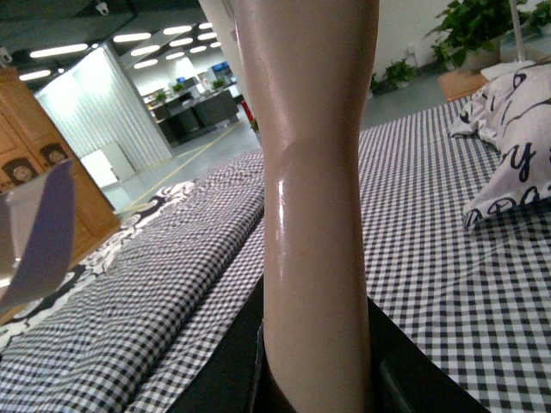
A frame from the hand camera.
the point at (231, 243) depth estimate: 1020mm
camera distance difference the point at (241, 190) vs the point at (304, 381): 1238mm
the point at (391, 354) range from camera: 68mm
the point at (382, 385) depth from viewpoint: 68mm
